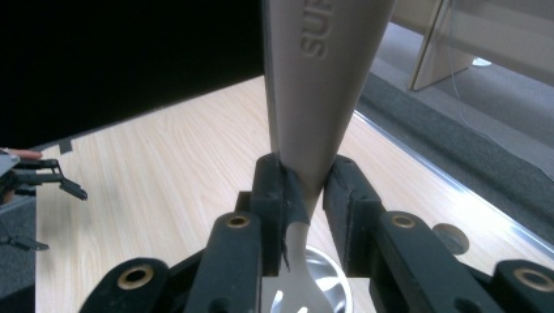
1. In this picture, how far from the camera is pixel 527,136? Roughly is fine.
4 feet
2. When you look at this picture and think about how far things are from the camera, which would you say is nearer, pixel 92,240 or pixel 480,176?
pixel 92,240
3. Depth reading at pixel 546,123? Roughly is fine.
5 feet
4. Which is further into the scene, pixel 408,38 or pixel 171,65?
pixel 408,38
